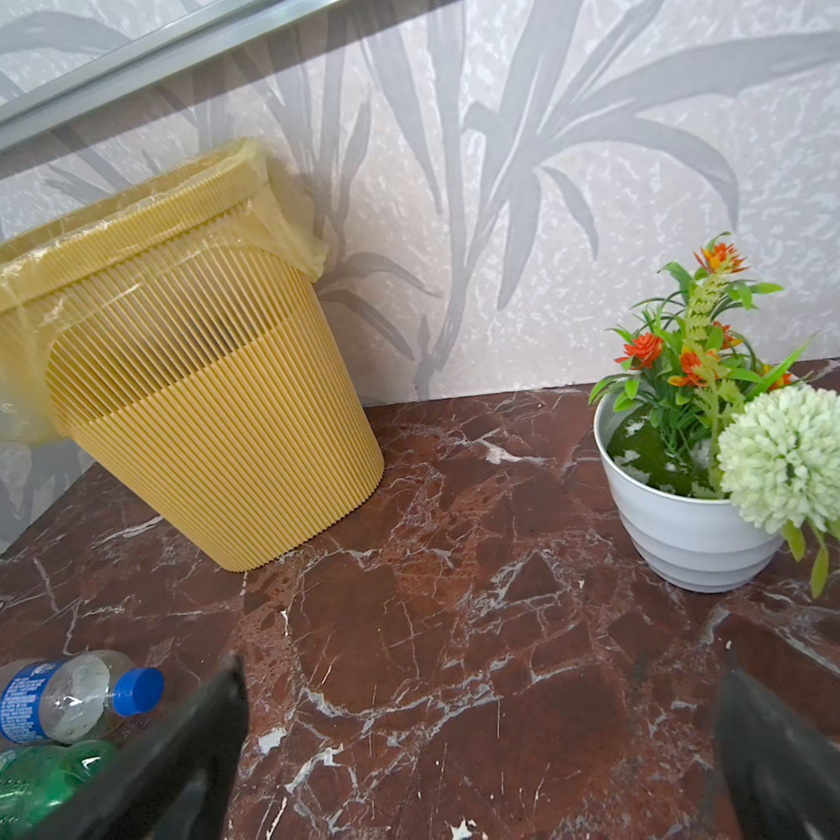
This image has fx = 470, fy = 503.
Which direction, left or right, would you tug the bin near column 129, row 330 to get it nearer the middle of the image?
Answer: right
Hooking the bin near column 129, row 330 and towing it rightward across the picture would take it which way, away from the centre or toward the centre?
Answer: toward the centre
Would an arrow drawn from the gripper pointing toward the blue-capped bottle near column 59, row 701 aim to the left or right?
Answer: left
